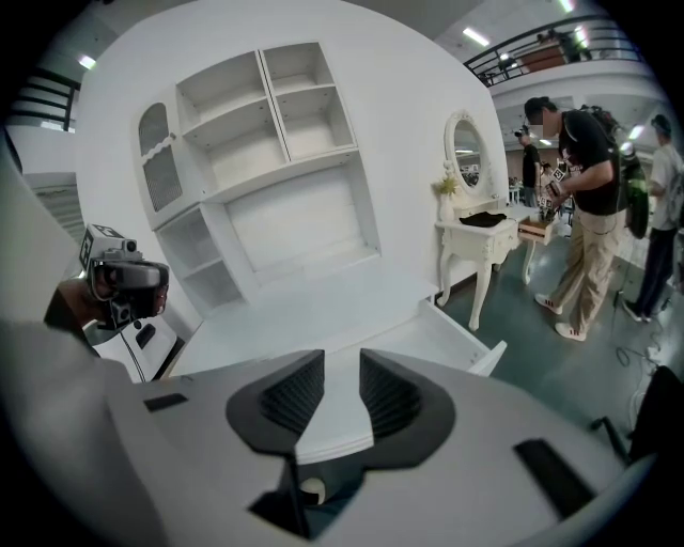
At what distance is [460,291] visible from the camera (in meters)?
1.399

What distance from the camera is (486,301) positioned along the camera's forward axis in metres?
1.176

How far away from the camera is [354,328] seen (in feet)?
1.448

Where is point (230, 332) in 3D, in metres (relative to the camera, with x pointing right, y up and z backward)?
(-0.441, -0.240, -0.549)

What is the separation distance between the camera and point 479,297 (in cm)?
89.7

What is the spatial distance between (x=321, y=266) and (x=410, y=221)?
0.685 meters

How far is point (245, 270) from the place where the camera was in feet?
2.537

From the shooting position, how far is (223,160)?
0.629m

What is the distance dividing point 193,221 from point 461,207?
1.671 meters

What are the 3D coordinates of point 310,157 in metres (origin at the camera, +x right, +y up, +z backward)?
(-0.119, 0.449, -0.547)

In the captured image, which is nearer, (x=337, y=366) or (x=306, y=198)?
(x=337, y=366)

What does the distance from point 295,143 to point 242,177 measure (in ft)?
1.080

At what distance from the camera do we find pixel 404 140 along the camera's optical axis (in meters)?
0.807

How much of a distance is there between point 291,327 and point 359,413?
325 mm

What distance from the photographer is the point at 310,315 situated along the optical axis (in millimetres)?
537

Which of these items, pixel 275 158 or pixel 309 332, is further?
pixel 275 158

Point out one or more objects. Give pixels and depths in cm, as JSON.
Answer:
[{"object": "drawer", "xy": [454, 333], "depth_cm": 38.2}]

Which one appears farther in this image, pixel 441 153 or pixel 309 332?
pixel 441 153
